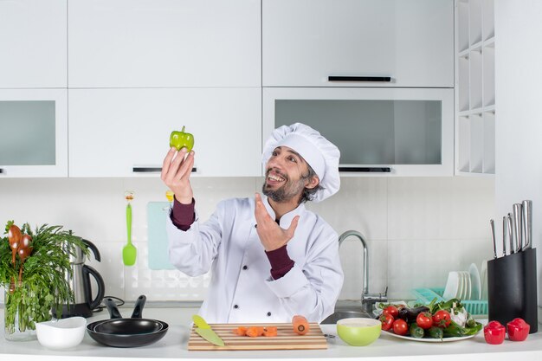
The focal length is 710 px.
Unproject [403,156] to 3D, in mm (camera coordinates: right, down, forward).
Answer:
(551, -101, 2979)

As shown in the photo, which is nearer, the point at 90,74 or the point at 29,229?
the point at 29,229

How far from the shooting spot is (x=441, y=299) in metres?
3.11

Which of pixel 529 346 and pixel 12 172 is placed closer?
pixel 529 346

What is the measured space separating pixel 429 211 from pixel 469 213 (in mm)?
195

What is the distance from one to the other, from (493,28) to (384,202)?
40.5 inches

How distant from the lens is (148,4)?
2.89m

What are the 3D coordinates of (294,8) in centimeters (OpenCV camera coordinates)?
(10, -70, 290)

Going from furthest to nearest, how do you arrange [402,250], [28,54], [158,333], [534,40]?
[402,250]
[28,54]
[534,40]
[158,333]

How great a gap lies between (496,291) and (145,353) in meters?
1.03

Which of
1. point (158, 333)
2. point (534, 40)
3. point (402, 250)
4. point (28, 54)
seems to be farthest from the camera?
point (402, 250)

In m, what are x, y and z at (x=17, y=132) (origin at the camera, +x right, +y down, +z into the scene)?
(-1.04, -0.20, 2.93)

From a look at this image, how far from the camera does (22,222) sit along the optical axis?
3273mm

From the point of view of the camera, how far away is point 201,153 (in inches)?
114

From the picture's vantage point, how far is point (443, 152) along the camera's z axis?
297cm

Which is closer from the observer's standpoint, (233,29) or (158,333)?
(158,333)

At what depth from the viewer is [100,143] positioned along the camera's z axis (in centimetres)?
288

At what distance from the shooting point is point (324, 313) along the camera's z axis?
2.27 m

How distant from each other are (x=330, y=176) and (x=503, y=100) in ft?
2.13

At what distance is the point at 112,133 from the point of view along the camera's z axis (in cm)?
288

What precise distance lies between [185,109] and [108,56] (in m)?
0.38

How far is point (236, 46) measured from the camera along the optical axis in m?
2.89

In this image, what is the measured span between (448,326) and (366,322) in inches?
8.6
